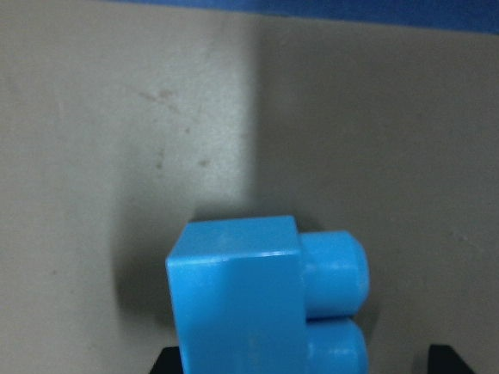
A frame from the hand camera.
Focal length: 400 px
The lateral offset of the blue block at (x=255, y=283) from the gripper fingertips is 18 millimetres left.
